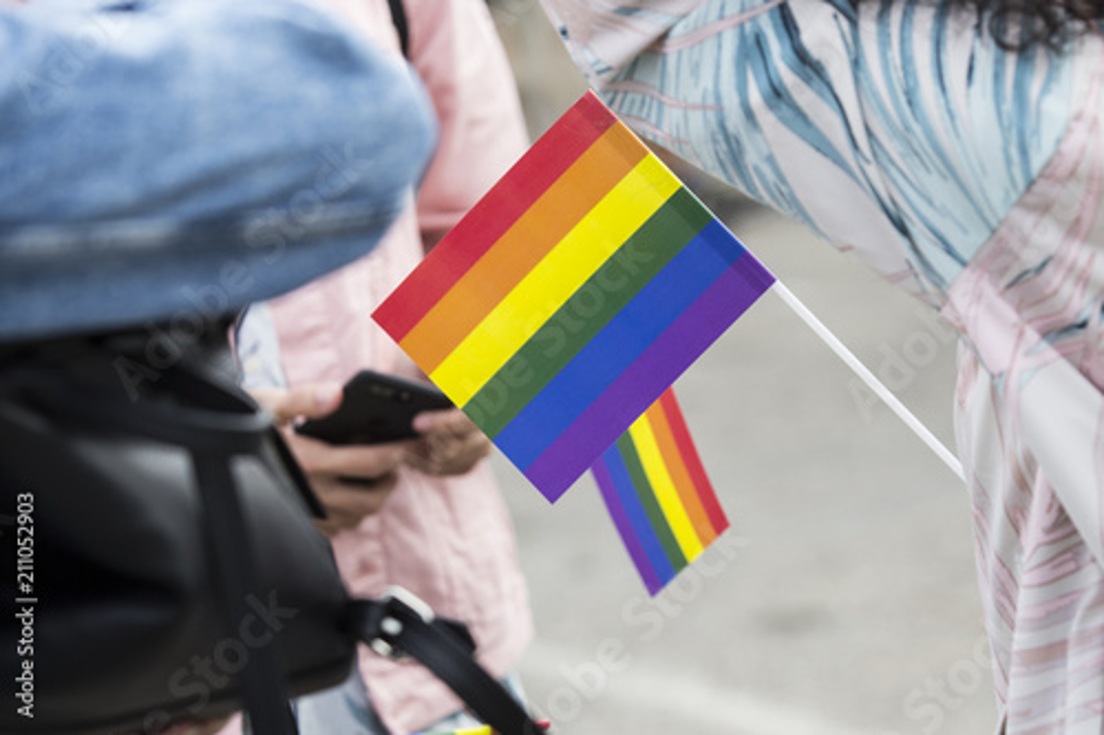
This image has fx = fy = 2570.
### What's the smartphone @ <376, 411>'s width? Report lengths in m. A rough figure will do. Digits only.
0.06

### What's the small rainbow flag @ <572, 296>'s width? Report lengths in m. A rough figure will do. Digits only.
0.22

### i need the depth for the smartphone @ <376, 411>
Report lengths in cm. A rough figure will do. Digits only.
205

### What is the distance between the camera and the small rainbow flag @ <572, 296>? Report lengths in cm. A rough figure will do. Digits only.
179

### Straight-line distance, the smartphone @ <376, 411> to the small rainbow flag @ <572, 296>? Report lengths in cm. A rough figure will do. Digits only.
31

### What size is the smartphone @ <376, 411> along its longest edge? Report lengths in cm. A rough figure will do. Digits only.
12

